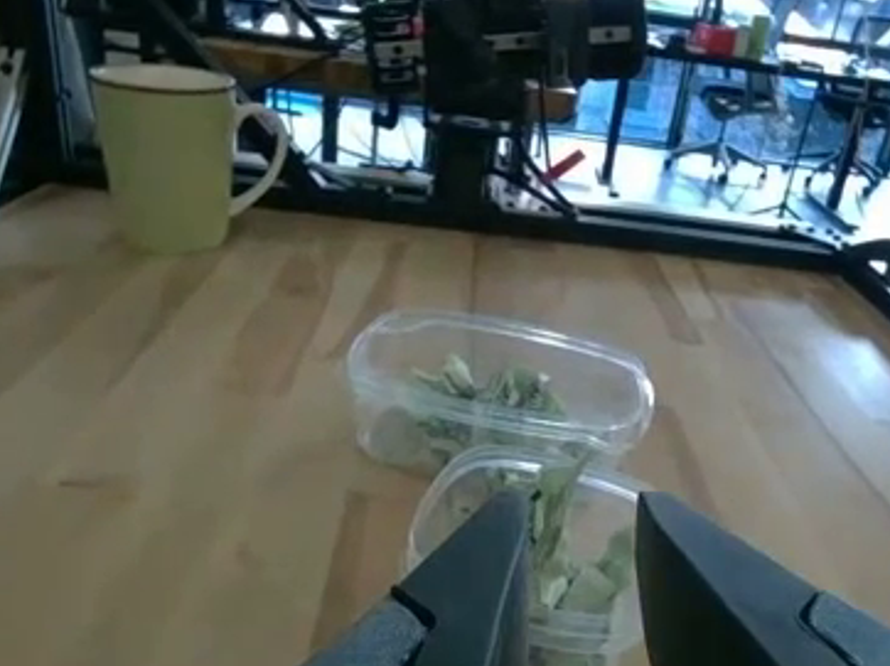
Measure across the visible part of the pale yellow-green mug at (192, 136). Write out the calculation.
Actual span ≈ 12.4 cm
Endpoints: (184, 67), (205, 248)
Apparent span = √((205 − 184)² + (248 − 67)²) = 182 px
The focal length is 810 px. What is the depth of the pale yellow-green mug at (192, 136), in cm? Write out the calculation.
Distance from the camera = focal length × actual span / apparent span = 810 × 12.4 / 182 = 55.2 cm
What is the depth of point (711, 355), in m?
0.554
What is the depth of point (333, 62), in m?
1.559
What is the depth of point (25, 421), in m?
0.373
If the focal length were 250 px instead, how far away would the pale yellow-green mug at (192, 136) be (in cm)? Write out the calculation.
Distance from the camera = focal length × actual span / apparent span = 250 × 12.4 / 182 = 17.0 cm
